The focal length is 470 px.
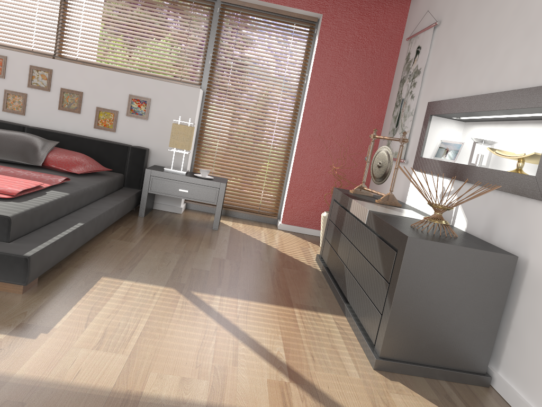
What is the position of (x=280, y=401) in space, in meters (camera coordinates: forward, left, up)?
(1.67, -0.03, -0.71)

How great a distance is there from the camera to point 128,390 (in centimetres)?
156

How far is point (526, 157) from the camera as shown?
91.4 inches

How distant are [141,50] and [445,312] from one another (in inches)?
148

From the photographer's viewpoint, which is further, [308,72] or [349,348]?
[308,72]

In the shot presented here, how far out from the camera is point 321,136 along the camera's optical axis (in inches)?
181

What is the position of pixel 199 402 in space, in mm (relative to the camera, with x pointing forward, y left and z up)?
(1575, 239, -667)

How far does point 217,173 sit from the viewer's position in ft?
15.7

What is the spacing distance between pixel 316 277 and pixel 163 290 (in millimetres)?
1202

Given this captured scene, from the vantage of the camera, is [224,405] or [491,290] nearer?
[224,405]

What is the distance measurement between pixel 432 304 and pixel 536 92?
1110 mm

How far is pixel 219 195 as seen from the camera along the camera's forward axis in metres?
4.10

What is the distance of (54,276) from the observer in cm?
240

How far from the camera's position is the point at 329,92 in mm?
4540

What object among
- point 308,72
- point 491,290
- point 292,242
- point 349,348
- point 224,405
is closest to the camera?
point 224,405

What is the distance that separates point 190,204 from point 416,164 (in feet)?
7.73

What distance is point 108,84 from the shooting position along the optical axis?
432cm

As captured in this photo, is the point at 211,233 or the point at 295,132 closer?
the point at 211,233

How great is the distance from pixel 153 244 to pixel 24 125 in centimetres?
189

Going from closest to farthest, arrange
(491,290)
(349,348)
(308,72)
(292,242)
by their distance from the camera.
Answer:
(491,290) < (349,348) < (292,242) < (308,72)

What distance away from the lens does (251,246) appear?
3.82 m

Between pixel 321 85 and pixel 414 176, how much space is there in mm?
1467

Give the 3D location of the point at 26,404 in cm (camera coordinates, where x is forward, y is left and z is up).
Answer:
(140, 73, -60)
